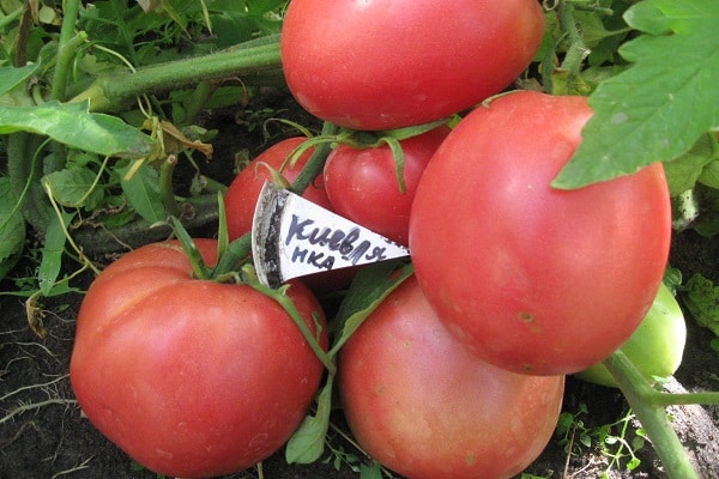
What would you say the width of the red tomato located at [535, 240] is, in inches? 3.6in.
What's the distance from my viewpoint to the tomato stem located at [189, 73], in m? 0.529m.
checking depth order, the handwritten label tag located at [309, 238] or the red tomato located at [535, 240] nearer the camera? The red tomato.
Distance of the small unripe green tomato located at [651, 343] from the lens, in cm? 53.4cm.
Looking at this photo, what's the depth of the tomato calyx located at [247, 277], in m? 0.499m.
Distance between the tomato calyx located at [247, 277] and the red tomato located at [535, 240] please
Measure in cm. 14.1cm.
